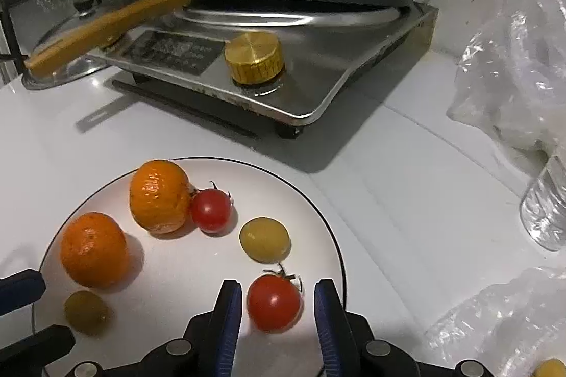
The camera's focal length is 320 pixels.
- When the yellow-green fruit @ (263, 236) is moved to the red tomato @ (274, 301), is the motion up or down in the image? Answer in JSON.
- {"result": "down"}
- For the white plate @ (178, 273) to end up at the red tomato @ (274, 301), does it shift right or left? Answer in JSON.
- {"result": "right"}
- Which way along the image's horizontal axis does the yellow-green fruit @ (263, 236) need to go to meet the white plate @ (178, 273)? Reply with left or right. Answer in JSON.
- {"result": "left"}
- Is the red tomato @ (274, 301) narrow enough for the robot's fingers, which open to 6 centimetres? Answer in JSON.
- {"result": true}
- Is the width of the yellow-green fruit @ (263, 236) shorter than 4.8 centimetres? Answer in JSON.
- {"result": true}
